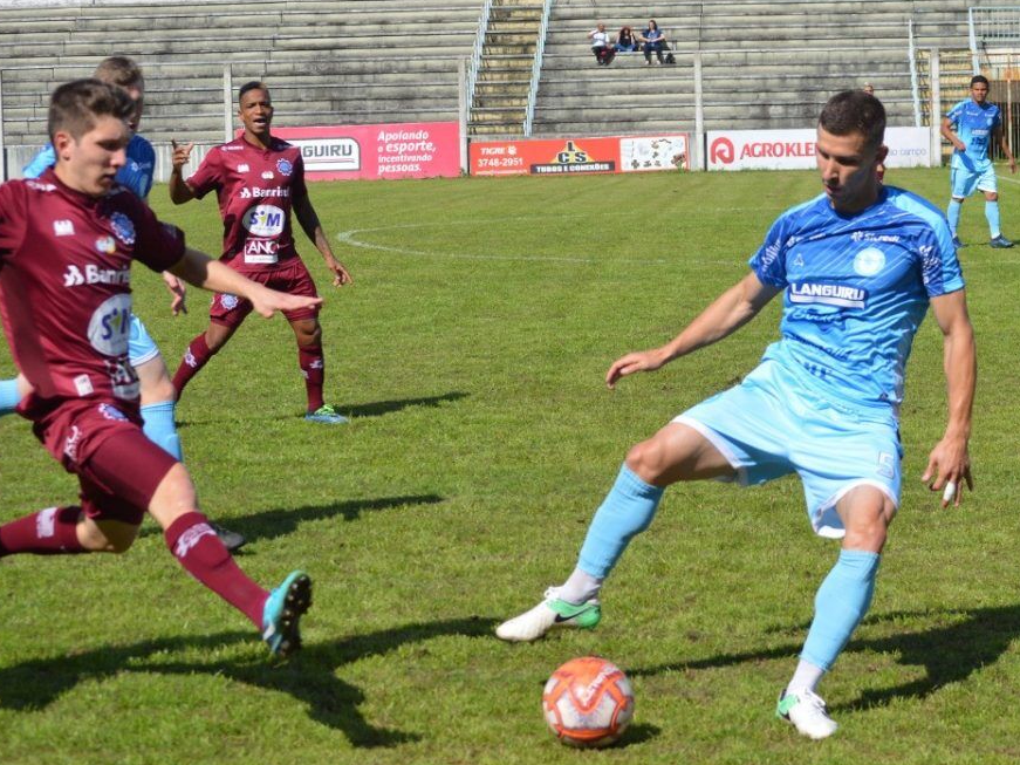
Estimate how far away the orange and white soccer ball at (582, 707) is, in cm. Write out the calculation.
Edges: (541, 701), (634, 701)
Physical size ≈ 29.5 cm
Size in pixels = 634 − 541 = 93 px
Focal length ≈ 1630 px
Distance = focal length × physical size / size in pixels = 1630 × 29.5 / 93 = 517.0 cm
